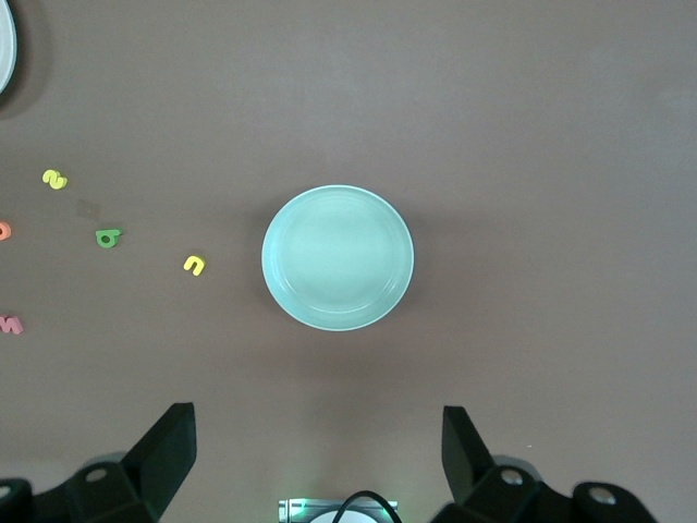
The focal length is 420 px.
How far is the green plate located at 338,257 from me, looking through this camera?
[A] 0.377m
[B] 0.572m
B
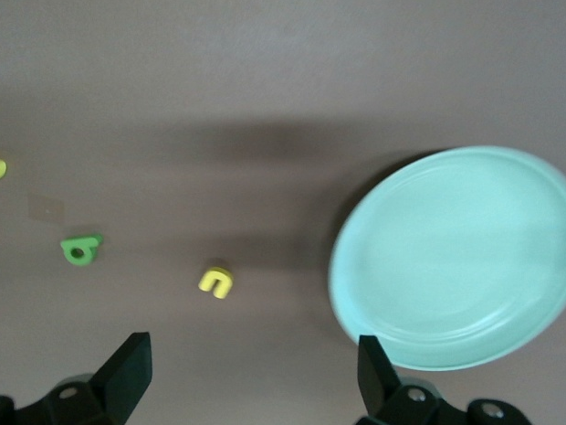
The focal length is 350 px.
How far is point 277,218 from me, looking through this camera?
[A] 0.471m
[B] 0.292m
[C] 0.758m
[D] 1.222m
B
